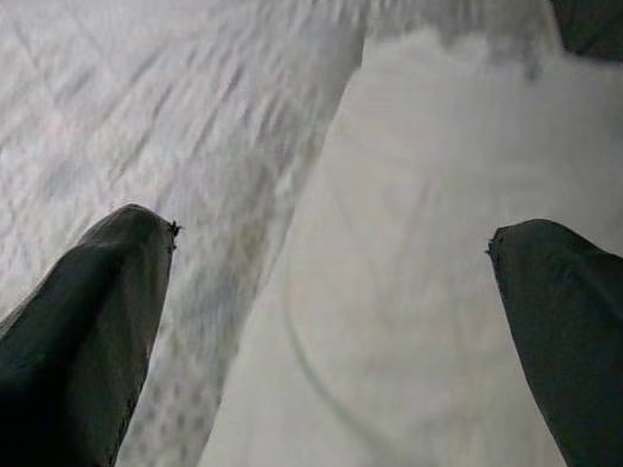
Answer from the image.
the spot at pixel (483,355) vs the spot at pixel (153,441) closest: spot at pixel (483,355)
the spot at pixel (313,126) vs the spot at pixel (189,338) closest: spot at pixel (189,338)
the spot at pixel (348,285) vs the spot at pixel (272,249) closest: spot at pixel (348,285)
